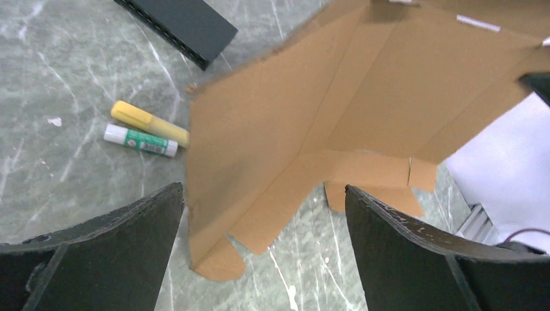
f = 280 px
[request] Which sits nearest the claw tips: the cardboard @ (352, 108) or the glue stick @ (119, 135)?
[reply] the glue stick
[request] Lateral offset, tool tip to the yellow marker in inches?
[reply] left 6.7 in
[request] How far must the jaws travel forward to reach the level of the yellow marker in inches?
[reply] 6.7 in
